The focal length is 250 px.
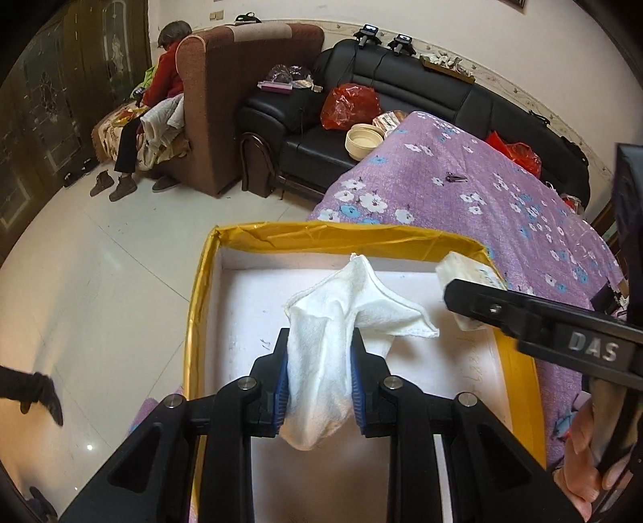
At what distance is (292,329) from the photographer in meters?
0.11

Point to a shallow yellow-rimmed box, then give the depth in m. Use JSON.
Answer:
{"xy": [199, 305], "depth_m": 0.119}

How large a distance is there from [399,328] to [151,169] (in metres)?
1.92

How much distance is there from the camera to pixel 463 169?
13.81 inches

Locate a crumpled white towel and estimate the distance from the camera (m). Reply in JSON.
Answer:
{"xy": [321, 354], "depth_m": 0.103}

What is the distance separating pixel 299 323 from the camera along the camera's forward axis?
0.366ft

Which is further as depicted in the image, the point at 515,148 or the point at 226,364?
the point at 515,148

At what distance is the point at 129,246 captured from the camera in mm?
1071

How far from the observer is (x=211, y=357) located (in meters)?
0.13

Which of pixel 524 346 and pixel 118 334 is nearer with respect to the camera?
pixel 524 346

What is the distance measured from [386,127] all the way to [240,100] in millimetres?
709

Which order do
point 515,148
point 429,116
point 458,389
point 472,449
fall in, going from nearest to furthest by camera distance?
point 472,449
point 458,389
point 429,116
point 515,148

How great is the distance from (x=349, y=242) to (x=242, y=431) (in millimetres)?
141

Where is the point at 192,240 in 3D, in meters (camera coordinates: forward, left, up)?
(1.138, 0.654, 0.154)

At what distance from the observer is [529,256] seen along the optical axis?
263 millimetres

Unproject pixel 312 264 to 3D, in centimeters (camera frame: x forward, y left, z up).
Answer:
(18.1, 0.6, 0.5)

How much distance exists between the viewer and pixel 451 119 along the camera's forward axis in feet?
3.35

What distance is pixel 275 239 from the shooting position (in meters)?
0.16

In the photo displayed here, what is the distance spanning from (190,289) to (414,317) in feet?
3.55
